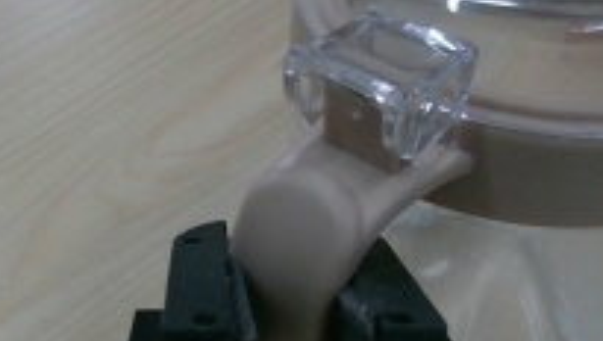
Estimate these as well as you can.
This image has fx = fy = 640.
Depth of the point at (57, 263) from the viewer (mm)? about 192 mm
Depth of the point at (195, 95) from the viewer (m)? about 0.256 m
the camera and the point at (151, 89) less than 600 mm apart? yes
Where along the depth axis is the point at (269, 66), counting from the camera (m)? about 0.271 m
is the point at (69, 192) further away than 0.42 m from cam no
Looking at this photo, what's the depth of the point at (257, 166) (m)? about 0.225 m
